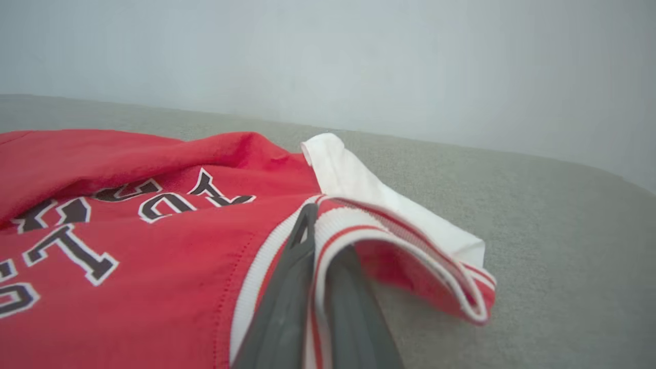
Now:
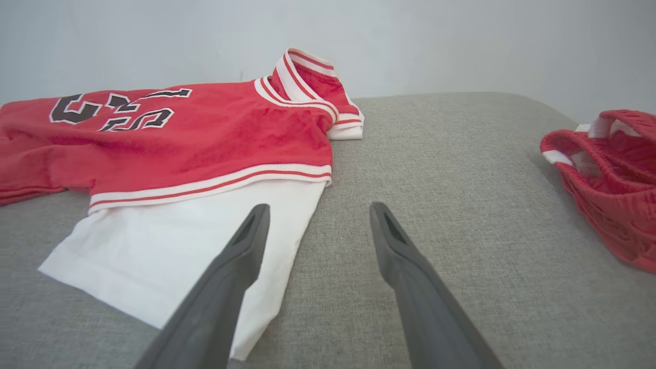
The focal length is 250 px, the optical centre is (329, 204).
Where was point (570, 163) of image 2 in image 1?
out of view
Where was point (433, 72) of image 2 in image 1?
[518, 121]
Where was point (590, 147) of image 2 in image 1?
out of view
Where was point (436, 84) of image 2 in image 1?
[518, 135]
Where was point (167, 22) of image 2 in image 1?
[228, 16]
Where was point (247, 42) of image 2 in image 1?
[311, 52]
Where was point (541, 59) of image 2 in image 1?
[649, 131]
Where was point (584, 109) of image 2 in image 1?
out of view
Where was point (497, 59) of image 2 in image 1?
[598, 121]
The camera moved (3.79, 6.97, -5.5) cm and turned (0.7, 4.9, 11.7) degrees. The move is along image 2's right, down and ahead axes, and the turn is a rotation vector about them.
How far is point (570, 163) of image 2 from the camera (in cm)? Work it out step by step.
Same point in image 1: out of view, so can't triangulate
Depth ≈ 18.3 cm
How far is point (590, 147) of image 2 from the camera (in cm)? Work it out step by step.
Same point in image 1: out of view, so can't triangulate
Depth ≈ 16.9 cm
